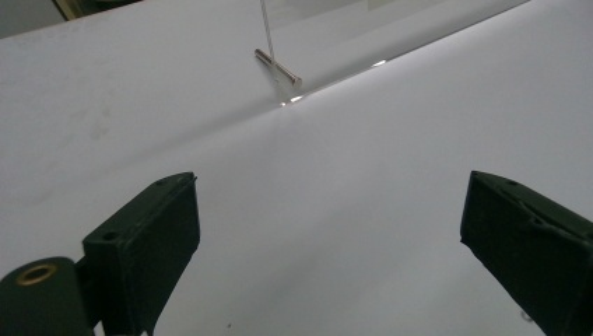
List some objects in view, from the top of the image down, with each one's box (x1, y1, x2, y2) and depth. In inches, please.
clear acrylic panel: [256, 0, 529, 102]; 10.9 in
silver metal screw: [255, 49, 302, 90]; 8.8 in

